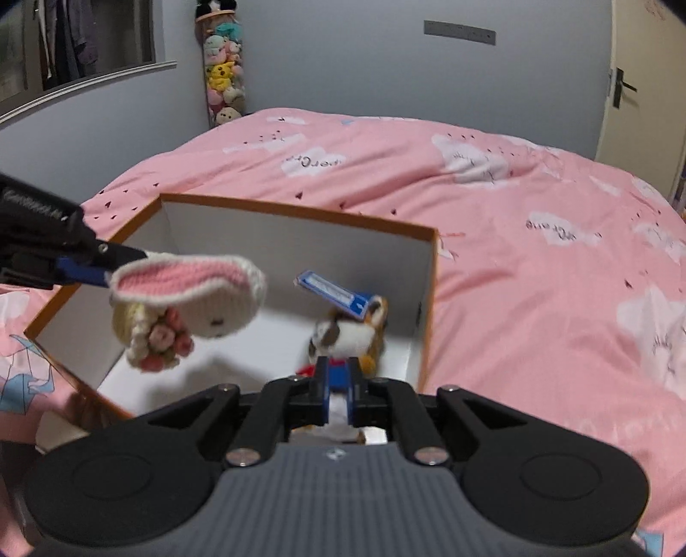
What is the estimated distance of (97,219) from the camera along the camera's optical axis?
484 mm

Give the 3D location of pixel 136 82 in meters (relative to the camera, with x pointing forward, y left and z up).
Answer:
(1.229, 1.118, 1.130)

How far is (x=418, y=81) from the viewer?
5.215 feet

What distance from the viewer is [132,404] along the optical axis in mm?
249

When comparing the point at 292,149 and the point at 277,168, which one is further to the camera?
the point at 292,149

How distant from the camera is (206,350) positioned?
0.303 m

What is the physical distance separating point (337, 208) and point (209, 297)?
0.356m

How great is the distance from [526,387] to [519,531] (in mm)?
182

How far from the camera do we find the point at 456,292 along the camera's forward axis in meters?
0.314

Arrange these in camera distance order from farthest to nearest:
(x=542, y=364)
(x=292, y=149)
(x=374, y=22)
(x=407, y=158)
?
(x=374, y=22) > (x=292, y=149) > (x=407, y=158) > (x=542, y=364)

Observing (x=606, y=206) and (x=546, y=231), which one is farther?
(x=606, y=206)

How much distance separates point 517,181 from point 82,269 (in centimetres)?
80.4

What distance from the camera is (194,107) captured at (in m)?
1.749

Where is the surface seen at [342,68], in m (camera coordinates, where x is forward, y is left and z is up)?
(1.652, -0.021, 1.359)

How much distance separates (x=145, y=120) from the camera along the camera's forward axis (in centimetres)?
140.4

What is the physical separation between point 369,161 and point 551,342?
0.471 metres

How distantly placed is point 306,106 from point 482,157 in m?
1.613

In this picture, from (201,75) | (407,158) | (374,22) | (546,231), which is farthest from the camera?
(201,75)

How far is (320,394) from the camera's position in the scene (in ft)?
0.305

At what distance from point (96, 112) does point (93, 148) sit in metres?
0.188

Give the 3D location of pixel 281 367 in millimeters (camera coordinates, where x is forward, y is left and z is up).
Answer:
(292, 54, -75)

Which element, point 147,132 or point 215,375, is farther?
point 147,132

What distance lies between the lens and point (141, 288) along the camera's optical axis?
6.02 inches
